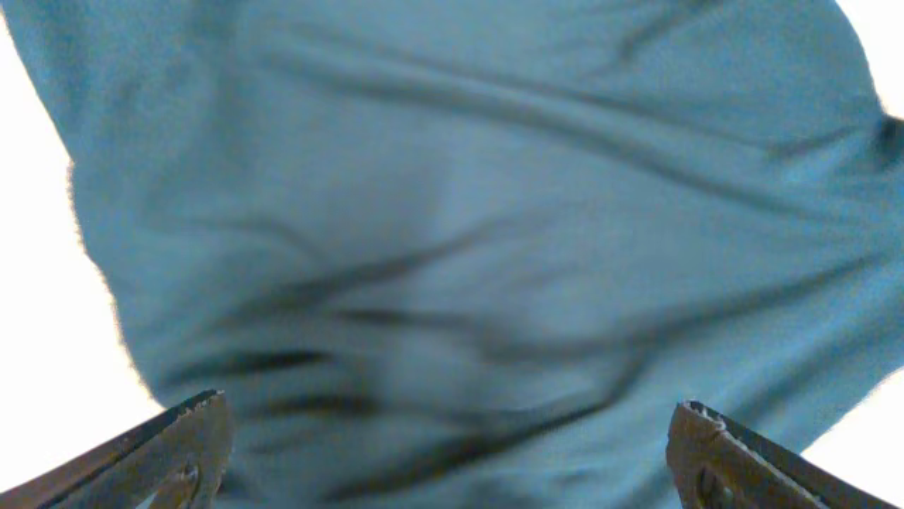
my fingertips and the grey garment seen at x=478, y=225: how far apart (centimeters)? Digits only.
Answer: 15.7
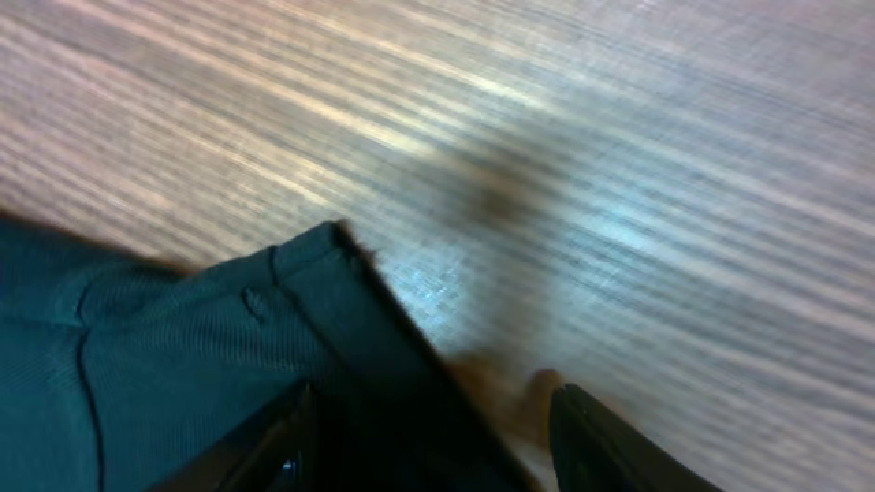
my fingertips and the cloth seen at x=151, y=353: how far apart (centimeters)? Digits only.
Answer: 7.0
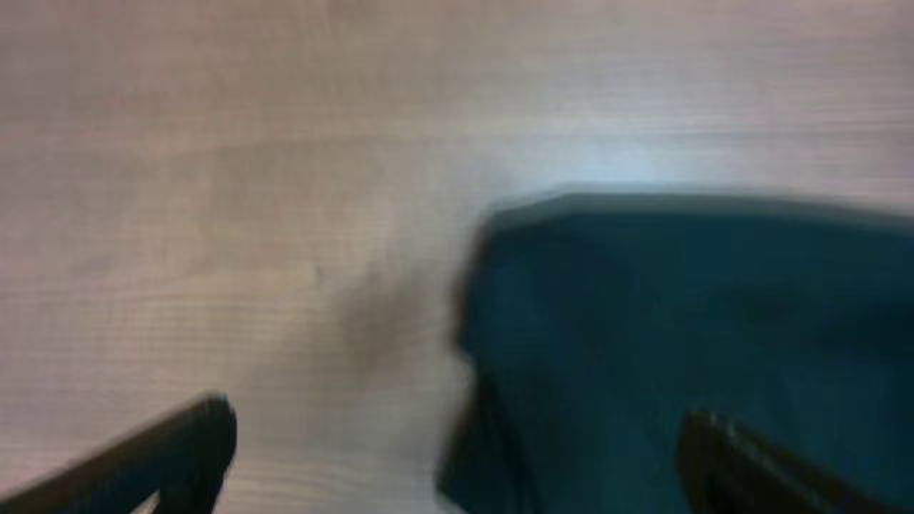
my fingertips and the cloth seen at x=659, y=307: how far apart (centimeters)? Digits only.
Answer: 22.0
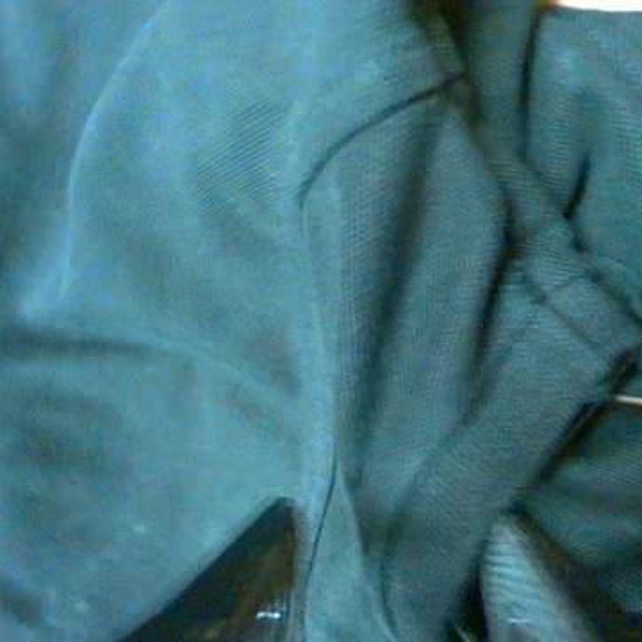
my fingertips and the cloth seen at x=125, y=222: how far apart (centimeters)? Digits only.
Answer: 11.4
